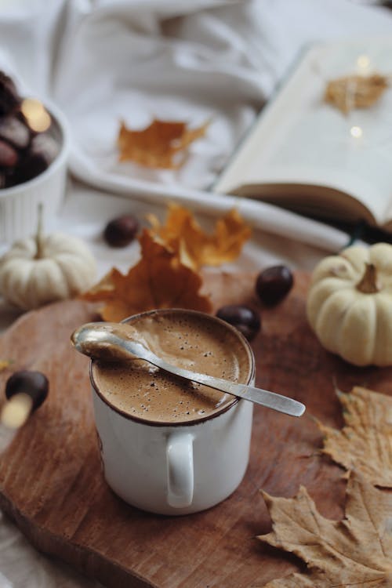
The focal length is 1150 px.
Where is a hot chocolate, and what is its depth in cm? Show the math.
Location: (181, 352)
Edge pixels: (99, 394), (245, 343)
Size in pixels = √((245 − 99)² + (394 − 343)²) = 155 px
Real size ≈ 8.1 cm
Depth = focal length × real size ÷ size in pixels = 1150 × 8.1 ÷ 155 = 60.1 cm
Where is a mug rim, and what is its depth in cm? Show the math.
Location: (190, 421)
Edge pixels: (109, 407), (248, 343)
Size in pixels = √((248 − 109)² + (407 − 343)²) = 153 px
Real size ≈ 7.6 cm
Depth = focal length × real size ÷ size in pixels = 1150 × 7.6 ÷ 153 = 57.1 cm
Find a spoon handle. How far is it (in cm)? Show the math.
Location: (234, 387)
Edge pixels: (143, 357), (304, 411)
Size in pixels = √((304 − 143)² + (411 − 357)²) = 170 px
Real size ≈ 8.5 cm
Depth = focal length × real size ÷ size in pixels = 1150 × 8.5 ÷ 170 = 57.5 cm
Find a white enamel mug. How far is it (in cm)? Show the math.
Location: (175, 453)
Edge pixels: (103, 466), (250, 437)
Size in pixels = √((250 − 103)² + (466 − 437)²) = 150 px
Real size ≈ 7.6 cm
Depth = focal length × real size ÷ size in pixels = 1150 × 7.6 ÷ 150 = 58.3 cm
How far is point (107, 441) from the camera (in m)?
0.592
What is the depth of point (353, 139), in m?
0.872
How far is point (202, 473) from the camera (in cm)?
59.1
